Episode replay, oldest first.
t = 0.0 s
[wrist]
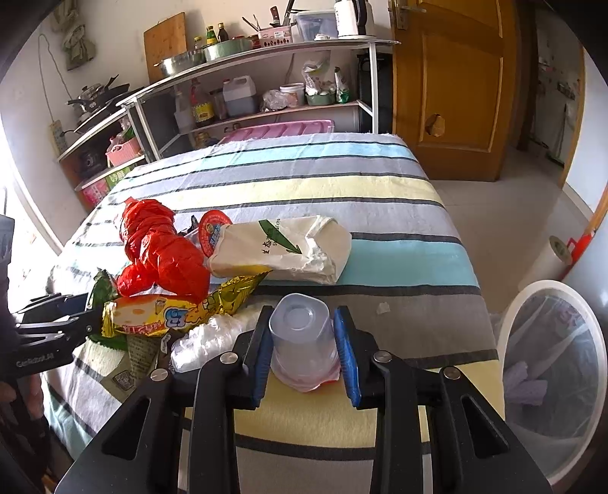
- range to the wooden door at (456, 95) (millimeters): 745
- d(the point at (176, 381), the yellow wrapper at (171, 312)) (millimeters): 77
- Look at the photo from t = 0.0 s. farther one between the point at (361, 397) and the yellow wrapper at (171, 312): yellow wrapper at (171, 312)
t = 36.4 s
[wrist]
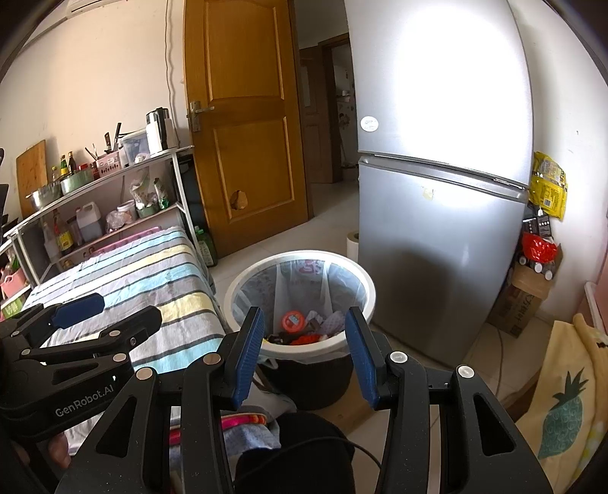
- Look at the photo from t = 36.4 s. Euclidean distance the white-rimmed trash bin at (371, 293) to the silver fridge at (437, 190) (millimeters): 326
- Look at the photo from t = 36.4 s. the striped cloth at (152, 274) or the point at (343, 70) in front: striped cloth at (152, 274)
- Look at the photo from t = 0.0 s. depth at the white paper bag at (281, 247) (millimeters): 150
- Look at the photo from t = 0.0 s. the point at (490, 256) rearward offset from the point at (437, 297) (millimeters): 608
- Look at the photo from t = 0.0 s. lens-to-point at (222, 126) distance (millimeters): 1103
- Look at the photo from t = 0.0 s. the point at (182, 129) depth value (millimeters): 1027
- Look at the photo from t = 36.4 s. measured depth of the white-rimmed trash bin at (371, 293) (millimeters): 345
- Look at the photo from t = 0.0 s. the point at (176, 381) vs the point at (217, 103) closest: point at (176, 381)
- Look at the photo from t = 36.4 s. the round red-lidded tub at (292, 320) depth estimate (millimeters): 463
